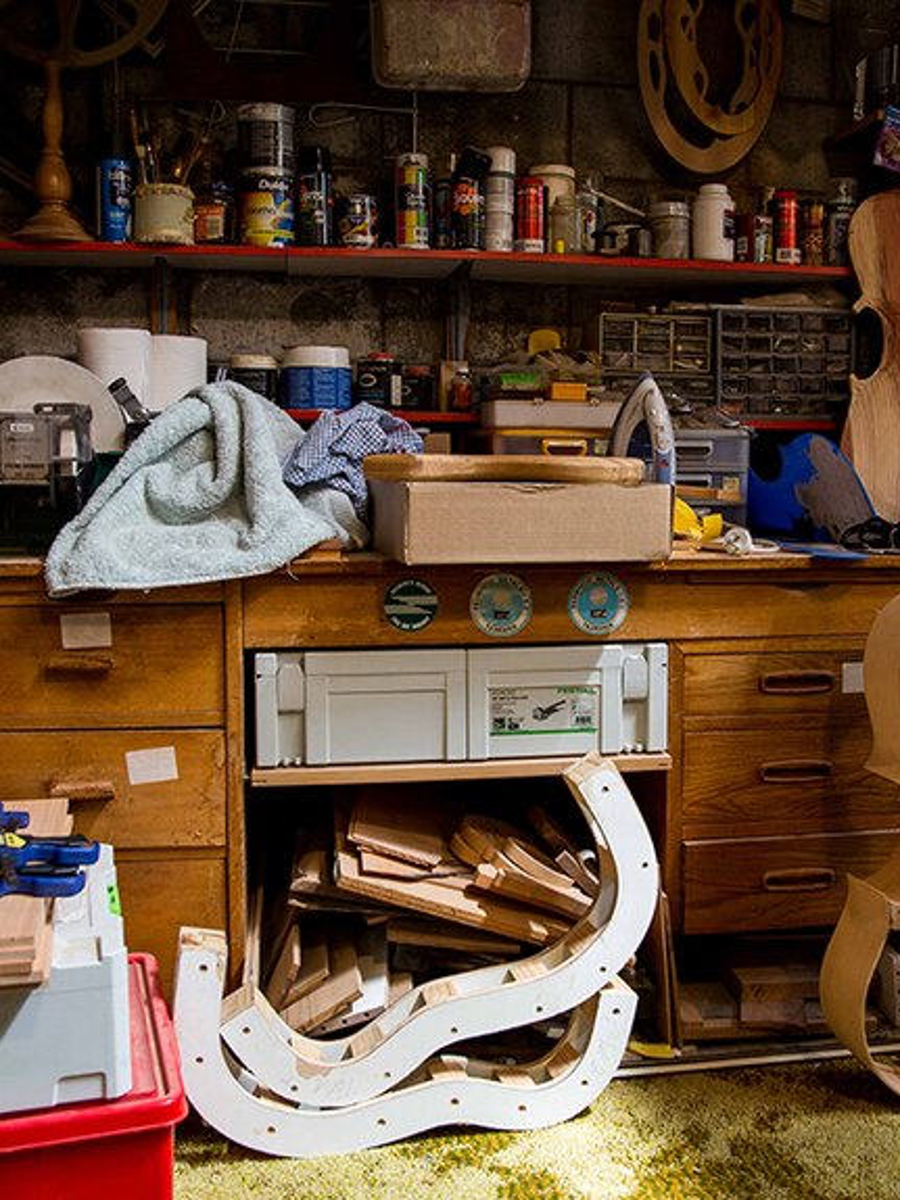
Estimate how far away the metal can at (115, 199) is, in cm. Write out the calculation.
Edge pixels: (115, 156), (115, 242)
Actual size: about 20.3 cm
Apparent size = 242 - 156 = 86 px
Focal length: about 1230 px
Depth = focal length * actual size / apparent size = 1230 * 20.3 / 86 = 290.3 cm
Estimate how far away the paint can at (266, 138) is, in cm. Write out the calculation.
Edge pixels: (268, 102), (268, 171)
Actual size: about 16.6 cm
Apparent size = 171 - 102 = 69 px
Depth = focal length * actual size / apparent size = 1230 * 16.6 / 69 = 295.9 cm
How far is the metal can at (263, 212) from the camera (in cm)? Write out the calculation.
Edge pixels: (266, 165), (266, 248)
Actual size: about 19.5 cm
Apparent size = 248 - 165 = 83 px
Depth = focal length * actual size / apparent size = 1230 * 19.5 / 83 = 289.0 cm
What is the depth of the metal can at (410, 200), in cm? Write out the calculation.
Edge pixels: (412, 152), (412, 249)
Actual size: about 23.8 cm
Apparent size = 249 - 152 = 97 px
Depth = focal length * actual size / apparent size = 1230 * 23.8 / 97 = 301.8 cm
